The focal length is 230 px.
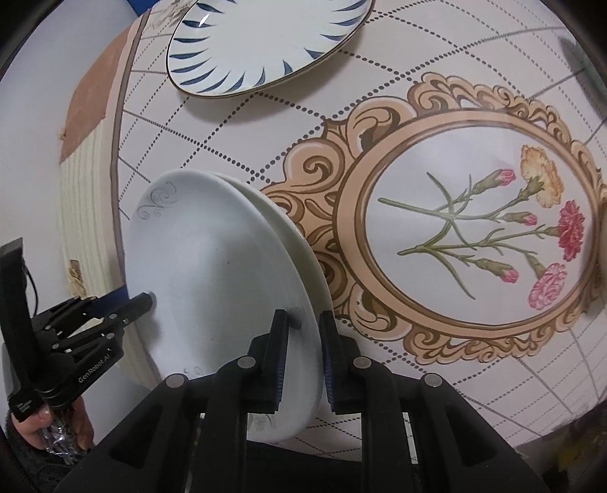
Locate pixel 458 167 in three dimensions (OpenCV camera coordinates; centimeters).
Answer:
(8.0, -4.6, 9.6)

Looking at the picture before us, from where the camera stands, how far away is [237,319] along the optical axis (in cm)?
13.6

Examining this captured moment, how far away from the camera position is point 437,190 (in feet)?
0.338

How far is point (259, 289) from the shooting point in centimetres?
12.1

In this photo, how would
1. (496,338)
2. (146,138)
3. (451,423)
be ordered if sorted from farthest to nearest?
(146,138) > (496,338) > (451,423)

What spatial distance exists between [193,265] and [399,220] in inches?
4.98

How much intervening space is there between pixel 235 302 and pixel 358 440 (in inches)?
6.69

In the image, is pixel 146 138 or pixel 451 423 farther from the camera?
pixel 146 138

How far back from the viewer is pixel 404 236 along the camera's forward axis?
0.114 m

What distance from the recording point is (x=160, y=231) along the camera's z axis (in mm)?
132

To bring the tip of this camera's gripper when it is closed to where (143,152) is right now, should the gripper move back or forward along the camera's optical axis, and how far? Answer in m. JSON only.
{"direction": "forward", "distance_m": 0.027}

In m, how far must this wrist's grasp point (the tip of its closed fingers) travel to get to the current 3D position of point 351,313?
0.027

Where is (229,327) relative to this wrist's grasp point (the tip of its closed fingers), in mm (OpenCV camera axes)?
(-50, 10, 12)

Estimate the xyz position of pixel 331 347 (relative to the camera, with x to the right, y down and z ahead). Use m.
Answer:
(0.010, 0.034, 0.080)

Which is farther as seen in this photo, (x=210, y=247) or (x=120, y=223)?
(x=120, y=223)

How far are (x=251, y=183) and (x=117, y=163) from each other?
177 mm

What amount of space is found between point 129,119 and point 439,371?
0.346 meters

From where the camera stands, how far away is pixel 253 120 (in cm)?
12.3

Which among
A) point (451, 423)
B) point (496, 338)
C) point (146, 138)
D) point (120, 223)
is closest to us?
point (451, 423)

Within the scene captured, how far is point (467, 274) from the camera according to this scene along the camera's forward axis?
4.21 inches

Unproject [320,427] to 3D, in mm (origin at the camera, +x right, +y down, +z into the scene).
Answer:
(14, 154, 167)

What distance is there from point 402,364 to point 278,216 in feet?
0.392

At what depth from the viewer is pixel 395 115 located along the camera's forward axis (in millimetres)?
100

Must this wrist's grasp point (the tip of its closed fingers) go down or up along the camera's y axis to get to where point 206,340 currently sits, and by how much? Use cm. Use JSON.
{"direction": "down", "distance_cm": 2.6}

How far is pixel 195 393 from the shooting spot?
0.200ft

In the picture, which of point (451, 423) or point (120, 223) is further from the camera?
point (120, 223)

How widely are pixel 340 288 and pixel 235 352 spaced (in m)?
0.084
